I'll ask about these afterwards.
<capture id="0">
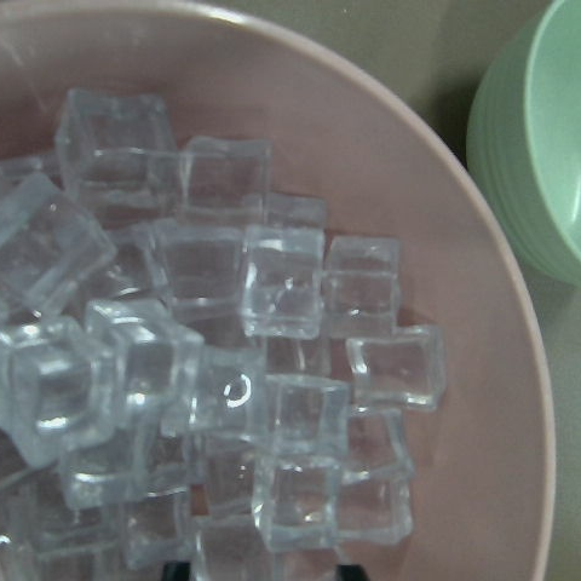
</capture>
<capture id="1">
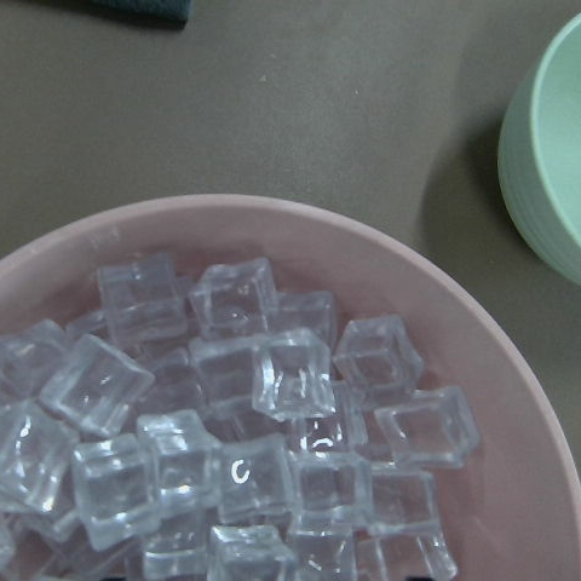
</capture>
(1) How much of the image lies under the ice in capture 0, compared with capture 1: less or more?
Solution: more
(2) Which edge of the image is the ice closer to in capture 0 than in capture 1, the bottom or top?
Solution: top
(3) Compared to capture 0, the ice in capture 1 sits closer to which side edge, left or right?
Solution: left
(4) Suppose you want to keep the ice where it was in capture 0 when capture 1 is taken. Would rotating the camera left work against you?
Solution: no
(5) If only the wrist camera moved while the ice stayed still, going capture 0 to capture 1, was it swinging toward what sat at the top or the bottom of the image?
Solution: the top
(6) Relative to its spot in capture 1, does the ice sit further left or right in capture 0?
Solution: right
